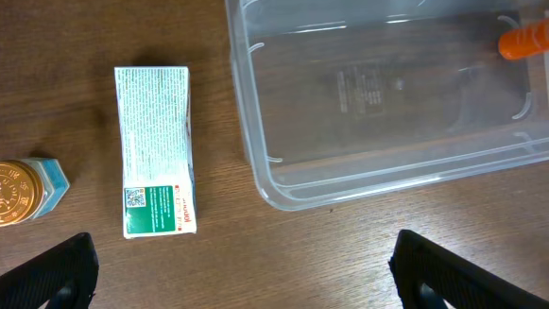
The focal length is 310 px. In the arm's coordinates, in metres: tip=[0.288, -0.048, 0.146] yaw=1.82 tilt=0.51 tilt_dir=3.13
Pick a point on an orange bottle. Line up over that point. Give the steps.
Orange bottle: at (524, 42)
Going straight down, the gripper lands at: (218, 187)
Offset right in the image ≈ 0.270 m
Offset up in the image ≈ 0.129 m
Image right, in the arm's axes = (cos(yaw), sin(yaw)) = (cos(1.82), sin(1.82)) = (-0.247, 0.969)
Image up, in the arm's axes = (-sin(yaw), cos(yaw)) = (-0.969, -0.247)
Move = offset right × image right + offset up × image up = 0.270 × (-0.247, 0.969) + 0.129 × (-0.969, -0.247) = (-0.192, 0.230) m
Goal = tip + move = (0.288, -0.048) + (-0.192, 0.230) = (0.096, 0.182) m
Distance to move = √((-0.192)² + 0.230²) = 0.300 m
Already lined up (within 0.02 m)? 0.300 ≥ 0.02, so no
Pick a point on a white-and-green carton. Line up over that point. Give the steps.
White-and-green carton: at (153, 87)
Going straight down, the gripper lands at: (218, 187)
Offset right in the image ≈ -0.047 m
Offset up in the image ≈ 0.074 m
Image right, in the arm's axes = (cos(yaw), sin(yaw)) = (cos(1.82), sin(1.82)) = (-0.247, 0.969)
Image up, in the arm's axes = (-sin(yaw), cos(yaw)) = (-0.969, -0.247)
Move = offset right × image right + offset up × image up = -0.047 × (-0.247, 0.969) + 0.074 × (-0.969, -0.247) = (-0.060, -0.064) m
Goal = tip + move = (0.288, -0.048) + (-0.060, -0.064) = (0.228, -0.112) m
Distance to move = √((-0.060)² + (-0.064)²) = 0.088 m
Already lined up (within 0.02 m)? 0.088 ≥ 0.02, so no
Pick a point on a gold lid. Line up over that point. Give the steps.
Gold lid: at (4, 189)
Going straight down, the gripper lands at: (218, 187)
Offset right in the image ≈ -0.129 m
Offset up in the image ≈ 0.006 m
Image right, in the arm's axes = (cos(yaw), sin(yaw)) = (cos(1.82), sin(1.82)) = (-0.247, 0.969)
Image up, in the arm's axes = (-sin(yaw), cos(yaw)) = (-0.969, -0.247)
Move = offset right × image right + offset up × image up = -0.129 × (-0.247, 0.969) + 0.006 × (-0.969, -0.247) = (0.026, -0.126) m
Goal = tip + move = (0.288, -0.048) + (0.026, -0.126) = (0.314, -0.174) m
Distance to move = √(0.026² + (-0.126)²) = 0.129 m
Already lined up (within 0.02 m)? 0.129 ≥ 0.02, so no
